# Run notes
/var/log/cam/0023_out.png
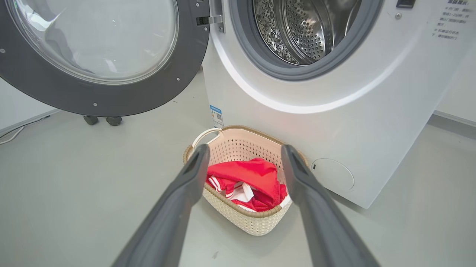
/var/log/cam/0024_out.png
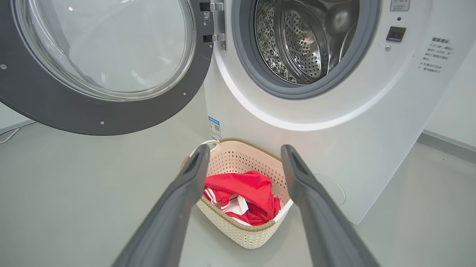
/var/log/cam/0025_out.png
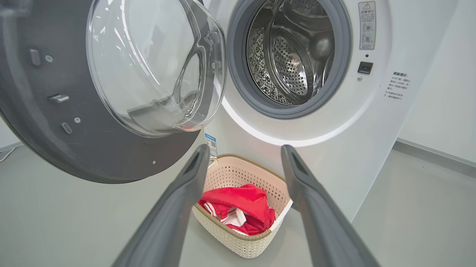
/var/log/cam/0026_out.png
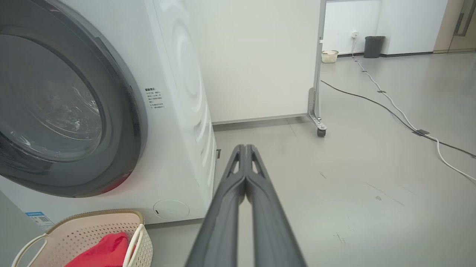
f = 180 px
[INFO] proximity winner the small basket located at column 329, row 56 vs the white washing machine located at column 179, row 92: The white washing machine.
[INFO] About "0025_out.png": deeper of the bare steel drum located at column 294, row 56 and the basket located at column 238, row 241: The bare steel drum.
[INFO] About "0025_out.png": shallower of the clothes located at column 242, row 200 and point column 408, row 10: Point column 408, row 10.
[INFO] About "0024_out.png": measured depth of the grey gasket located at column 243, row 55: 18.3 in.
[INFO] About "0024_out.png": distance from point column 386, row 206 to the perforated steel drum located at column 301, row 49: 22.7 in.
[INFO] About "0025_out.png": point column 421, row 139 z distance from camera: 28.7 in.
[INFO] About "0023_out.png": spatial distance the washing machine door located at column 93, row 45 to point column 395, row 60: 20.5 in.
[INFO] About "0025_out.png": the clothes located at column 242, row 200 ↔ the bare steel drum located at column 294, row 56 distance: 22.4 in.
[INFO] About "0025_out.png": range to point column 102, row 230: 20.5 in.
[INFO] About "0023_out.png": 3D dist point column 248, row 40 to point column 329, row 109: 9.7 in.
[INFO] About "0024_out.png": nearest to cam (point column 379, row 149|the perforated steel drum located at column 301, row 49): Point column 379, row 149.
